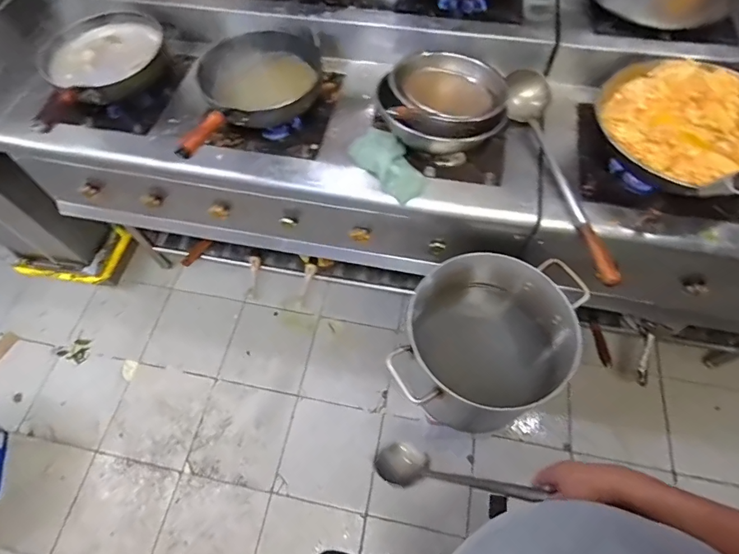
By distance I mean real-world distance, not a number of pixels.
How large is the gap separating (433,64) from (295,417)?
46.45 inches

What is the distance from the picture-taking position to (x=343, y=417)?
58.90 inches

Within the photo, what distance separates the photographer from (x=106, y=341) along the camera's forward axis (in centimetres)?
162.5

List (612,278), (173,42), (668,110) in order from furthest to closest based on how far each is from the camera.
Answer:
1. (173,42)
2. (668,110)
3. (612,278)

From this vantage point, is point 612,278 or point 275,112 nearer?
point 612,278

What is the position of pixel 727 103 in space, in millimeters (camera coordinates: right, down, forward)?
(738, -359, 879)

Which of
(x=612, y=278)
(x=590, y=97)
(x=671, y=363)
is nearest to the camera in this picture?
(x=612, y=278)

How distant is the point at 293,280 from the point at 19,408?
1066mm

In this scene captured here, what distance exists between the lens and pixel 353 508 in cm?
138.8

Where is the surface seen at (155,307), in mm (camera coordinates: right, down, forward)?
(-836, 119, 1658)

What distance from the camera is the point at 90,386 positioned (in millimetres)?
1530

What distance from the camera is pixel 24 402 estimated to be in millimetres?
1532

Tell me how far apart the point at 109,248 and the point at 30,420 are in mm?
652

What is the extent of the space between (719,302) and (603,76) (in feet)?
2.004

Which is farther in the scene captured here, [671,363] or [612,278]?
[671,363]

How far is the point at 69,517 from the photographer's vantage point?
137.2 cm

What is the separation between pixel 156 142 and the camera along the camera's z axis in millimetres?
1006

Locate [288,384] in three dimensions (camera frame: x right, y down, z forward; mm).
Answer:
(-293, 385, 1541)

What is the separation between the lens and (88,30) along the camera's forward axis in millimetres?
1044

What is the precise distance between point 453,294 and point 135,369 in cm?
119.3

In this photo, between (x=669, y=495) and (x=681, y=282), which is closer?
(x=669, y=495)

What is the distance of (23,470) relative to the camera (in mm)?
1443

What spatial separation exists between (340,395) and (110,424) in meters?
0.804
